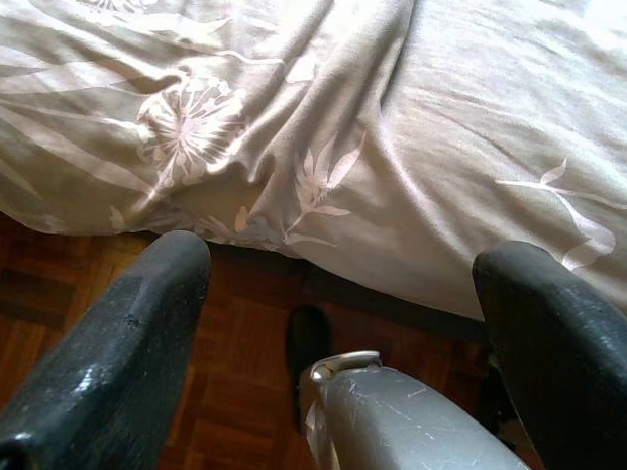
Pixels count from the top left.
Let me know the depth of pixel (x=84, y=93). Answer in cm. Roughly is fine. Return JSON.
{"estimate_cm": 27}
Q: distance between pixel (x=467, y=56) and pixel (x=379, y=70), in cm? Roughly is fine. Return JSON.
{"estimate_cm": 7}
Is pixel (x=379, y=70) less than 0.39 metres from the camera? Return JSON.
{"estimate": true}
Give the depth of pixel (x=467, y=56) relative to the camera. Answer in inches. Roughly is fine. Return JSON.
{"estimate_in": 11}
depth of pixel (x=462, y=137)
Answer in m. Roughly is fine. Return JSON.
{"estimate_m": 0.27}
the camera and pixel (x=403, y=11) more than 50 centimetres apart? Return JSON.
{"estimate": false}
